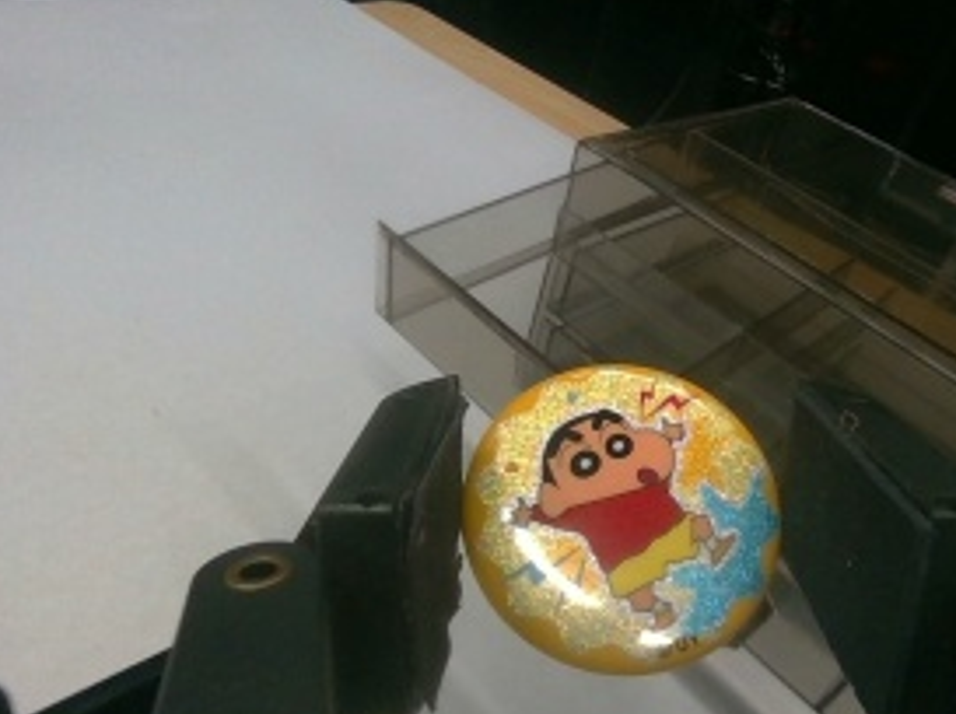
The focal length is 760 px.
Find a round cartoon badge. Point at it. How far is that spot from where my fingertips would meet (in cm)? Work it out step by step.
Where the fingertips would meet: at (608, 446), depth ≈ 11.2 cm
Round cartoon badge: at (618, 495), depth ≈ 8.7 cm
Ahead = object depth - fingertip depth = 8.7 - 11.2 = -2.5 cm
Right of the fingertips ≈ -0.1 cm
Down from the fingertips ≈ 0.4 cm
Straight-line distance = √(ahead² + right² + down²) = √((-2.5)² + (-0.1)² + 0.4²) = 2.5 cm
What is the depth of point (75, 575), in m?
0.210
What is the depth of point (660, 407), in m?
0.092
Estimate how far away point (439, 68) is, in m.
0.522
